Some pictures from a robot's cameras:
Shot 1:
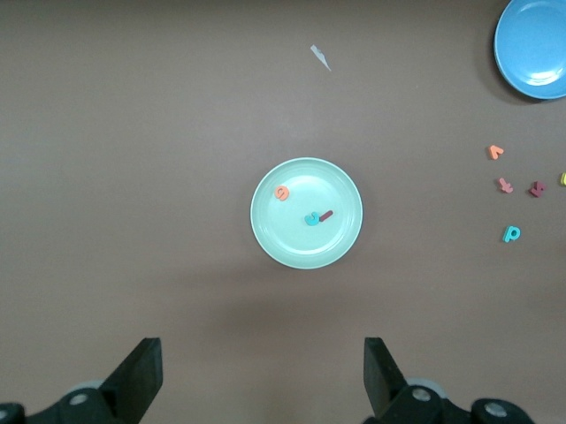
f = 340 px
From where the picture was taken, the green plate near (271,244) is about 617 mm away.
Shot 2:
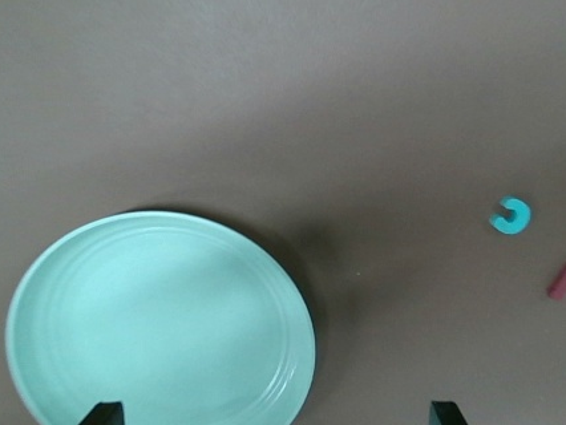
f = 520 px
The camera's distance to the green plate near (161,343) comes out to 358 mm.
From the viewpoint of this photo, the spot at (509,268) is 350 mm away.
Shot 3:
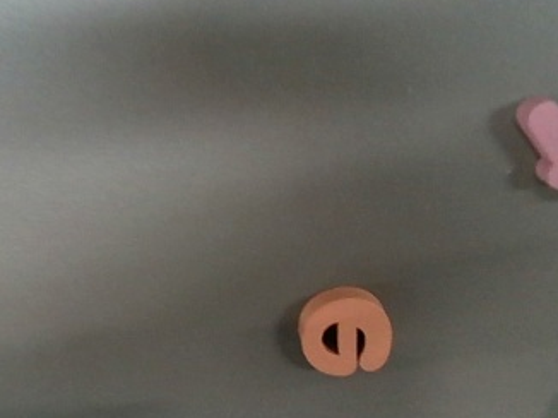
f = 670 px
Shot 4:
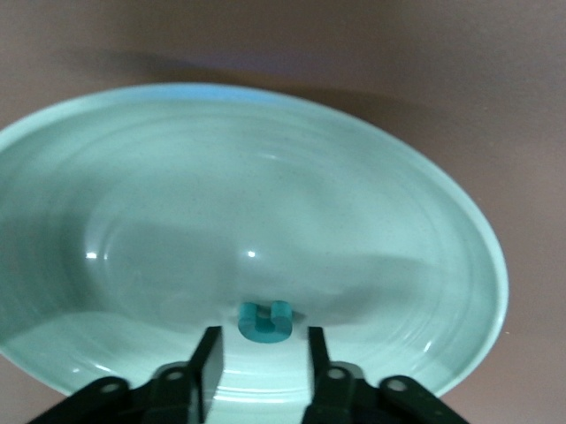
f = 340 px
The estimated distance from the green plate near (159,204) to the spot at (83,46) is 51 mm.
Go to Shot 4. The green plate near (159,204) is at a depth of 119 mm.
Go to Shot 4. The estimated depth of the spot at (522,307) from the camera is 158 mm.
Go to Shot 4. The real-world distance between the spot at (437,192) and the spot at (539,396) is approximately 201 mm.
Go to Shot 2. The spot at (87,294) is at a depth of 349 mm.
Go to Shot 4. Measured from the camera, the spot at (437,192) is 97 mm away.
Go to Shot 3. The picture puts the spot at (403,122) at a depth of 177 mm.
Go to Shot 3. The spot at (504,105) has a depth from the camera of 179 mm.
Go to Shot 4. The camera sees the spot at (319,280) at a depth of 142 mm.
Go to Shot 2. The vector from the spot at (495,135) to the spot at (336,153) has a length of 103 mm.
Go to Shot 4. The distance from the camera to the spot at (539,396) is 211 mm.
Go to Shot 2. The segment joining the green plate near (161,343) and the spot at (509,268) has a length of 247 mm.
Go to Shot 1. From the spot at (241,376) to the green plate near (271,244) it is 266 mm.
